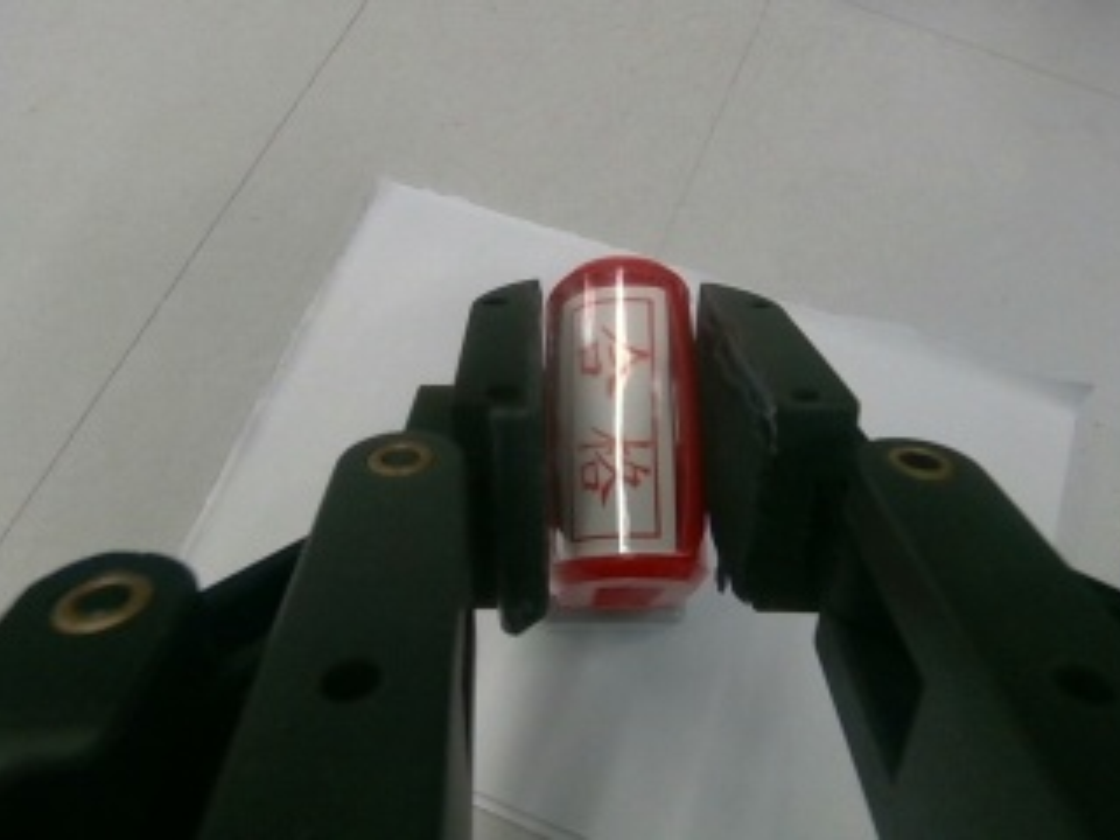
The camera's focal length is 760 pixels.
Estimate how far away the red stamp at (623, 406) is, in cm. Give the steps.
Physical size: about 4.8 cm
Edge pixels: (619, 256), (629, 610)
Apparent size = sqrt((629 - 619)^2 + (610 - 256)^2) = 354 px
Depth = focal length * physical size / apparent size = 760 * 4.8 / 354 = 10.3 cm
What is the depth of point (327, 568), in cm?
6.4
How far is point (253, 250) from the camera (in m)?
0.163
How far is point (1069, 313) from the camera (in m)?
0.166
